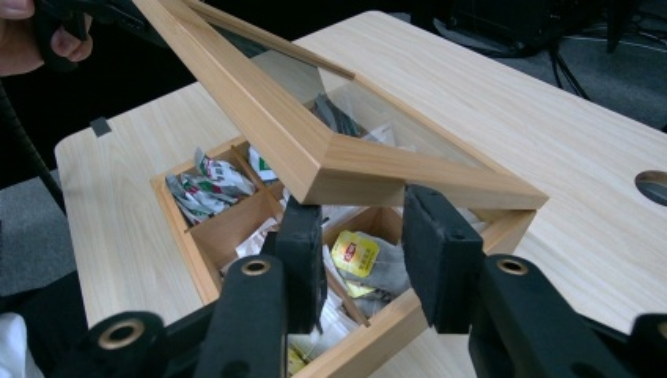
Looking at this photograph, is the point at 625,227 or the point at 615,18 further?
the point at 615,18

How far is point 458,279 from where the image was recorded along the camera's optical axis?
2.87 inches

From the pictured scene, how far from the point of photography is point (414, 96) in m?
0.474

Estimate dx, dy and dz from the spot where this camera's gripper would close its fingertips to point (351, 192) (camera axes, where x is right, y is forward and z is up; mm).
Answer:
(-3, -13, 5)

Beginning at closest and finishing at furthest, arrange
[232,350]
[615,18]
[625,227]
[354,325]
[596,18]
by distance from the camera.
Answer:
[232,350] < [354,325] < [625,227] < [615,18] < [596,18]

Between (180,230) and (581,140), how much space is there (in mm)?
433

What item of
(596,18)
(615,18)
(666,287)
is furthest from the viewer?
(596,18)

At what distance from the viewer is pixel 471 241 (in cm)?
7.0

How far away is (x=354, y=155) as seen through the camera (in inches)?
4.36

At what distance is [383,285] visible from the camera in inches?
9.55

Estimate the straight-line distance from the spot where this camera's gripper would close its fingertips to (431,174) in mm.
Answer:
55

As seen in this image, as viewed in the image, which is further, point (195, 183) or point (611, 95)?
point (611, 95)

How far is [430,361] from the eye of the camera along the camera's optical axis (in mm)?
257

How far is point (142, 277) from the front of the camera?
0.329 metres

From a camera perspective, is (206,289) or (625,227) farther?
(625,227)

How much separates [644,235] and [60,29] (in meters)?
0.516

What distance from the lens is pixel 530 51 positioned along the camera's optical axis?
1.624 meters

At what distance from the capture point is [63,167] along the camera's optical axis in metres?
0.450

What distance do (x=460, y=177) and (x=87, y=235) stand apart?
0.391 metres

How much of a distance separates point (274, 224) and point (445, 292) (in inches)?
9.43

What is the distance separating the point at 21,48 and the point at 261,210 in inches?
8.92

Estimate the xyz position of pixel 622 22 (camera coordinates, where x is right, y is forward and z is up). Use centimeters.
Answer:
(111.0, 130.4, 63.5)

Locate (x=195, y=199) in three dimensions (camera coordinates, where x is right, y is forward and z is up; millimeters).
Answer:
(-119, 297, -9)

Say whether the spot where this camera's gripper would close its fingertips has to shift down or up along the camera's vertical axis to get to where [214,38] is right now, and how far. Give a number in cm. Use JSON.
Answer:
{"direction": "up", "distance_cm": 8.7}

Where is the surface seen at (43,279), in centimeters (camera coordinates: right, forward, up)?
(-91.9, 107.7, -28.9)

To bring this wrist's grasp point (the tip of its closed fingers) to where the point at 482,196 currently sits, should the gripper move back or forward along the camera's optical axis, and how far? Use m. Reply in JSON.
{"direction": "forward", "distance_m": 0.074}

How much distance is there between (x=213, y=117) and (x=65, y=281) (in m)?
0.273
